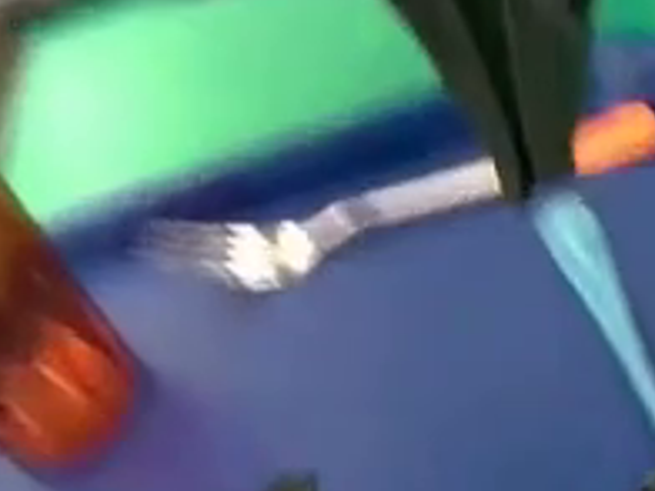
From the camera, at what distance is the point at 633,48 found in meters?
0.398

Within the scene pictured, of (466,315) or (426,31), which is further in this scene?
(466,315)

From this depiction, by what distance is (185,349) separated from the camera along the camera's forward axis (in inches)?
17.03

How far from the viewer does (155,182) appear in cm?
52.1

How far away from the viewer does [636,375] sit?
32.7cm

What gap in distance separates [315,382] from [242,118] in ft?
0.577

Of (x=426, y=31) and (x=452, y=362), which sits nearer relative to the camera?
(x=426, y=31)

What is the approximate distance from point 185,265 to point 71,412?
8.4cm

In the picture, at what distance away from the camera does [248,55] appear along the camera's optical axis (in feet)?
1.829

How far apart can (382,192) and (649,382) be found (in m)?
0.152

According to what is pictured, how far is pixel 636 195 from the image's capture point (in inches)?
14.94

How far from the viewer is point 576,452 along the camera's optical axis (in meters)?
0.321

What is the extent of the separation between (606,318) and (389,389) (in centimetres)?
7.8

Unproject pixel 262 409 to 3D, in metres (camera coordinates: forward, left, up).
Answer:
(0.392, 0.023, -0.060)

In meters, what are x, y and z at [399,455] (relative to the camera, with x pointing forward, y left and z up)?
(0.351, -0.024, -0.069)

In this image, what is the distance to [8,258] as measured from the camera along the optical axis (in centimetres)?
38.4

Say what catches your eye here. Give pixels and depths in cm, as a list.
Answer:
- fork [396, 212]: 42.8 cm

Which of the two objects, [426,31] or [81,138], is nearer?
[426,31]
